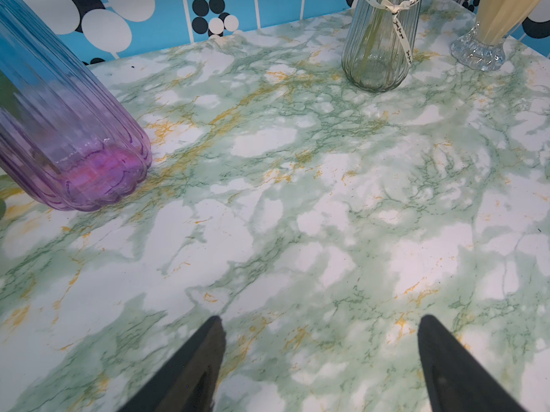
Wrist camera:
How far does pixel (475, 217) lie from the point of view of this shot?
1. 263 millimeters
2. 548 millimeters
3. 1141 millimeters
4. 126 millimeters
1
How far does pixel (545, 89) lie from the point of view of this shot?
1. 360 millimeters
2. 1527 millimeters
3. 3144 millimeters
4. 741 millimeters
1
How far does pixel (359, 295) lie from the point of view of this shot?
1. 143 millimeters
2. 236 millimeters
2
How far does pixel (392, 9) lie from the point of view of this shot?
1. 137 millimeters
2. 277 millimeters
2
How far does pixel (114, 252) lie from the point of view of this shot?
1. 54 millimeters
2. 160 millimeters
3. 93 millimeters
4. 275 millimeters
4
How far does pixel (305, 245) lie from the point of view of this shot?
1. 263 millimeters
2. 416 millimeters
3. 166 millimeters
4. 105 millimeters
1
